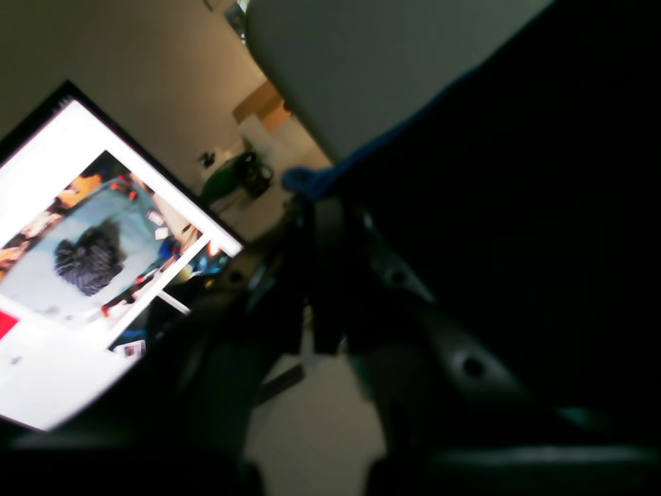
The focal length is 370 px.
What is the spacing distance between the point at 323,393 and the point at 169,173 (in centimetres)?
42.4

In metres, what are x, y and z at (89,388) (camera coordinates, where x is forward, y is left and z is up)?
(0.554, 0.365, -0.214)

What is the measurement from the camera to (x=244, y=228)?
1.157 meters

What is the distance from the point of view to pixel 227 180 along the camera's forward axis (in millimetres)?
1321

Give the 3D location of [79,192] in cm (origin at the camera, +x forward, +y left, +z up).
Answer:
(48.0, 32.7, 7.2)

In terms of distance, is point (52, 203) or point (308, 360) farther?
point (308, 360)

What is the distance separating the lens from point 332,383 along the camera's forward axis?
2.065 feet

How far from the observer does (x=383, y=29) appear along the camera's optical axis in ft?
2.048

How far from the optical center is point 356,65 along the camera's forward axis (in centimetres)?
64.1

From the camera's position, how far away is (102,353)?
1.811 feet

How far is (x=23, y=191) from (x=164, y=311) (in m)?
0.244

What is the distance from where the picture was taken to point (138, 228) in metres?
0.530

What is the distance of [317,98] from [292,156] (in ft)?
2.093

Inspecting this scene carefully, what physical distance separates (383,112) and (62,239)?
0.556 meters

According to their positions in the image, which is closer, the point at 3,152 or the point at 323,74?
the point at 3,152

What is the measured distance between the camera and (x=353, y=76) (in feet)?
2.131

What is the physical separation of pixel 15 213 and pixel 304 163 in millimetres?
836

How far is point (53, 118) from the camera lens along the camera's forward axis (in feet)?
1.443

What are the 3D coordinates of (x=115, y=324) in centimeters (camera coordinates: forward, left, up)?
(55.1, 32.3, -11.4)

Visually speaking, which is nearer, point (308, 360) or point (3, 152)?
point (3, 152)

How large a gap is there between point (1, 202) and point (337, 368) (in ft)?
1.725
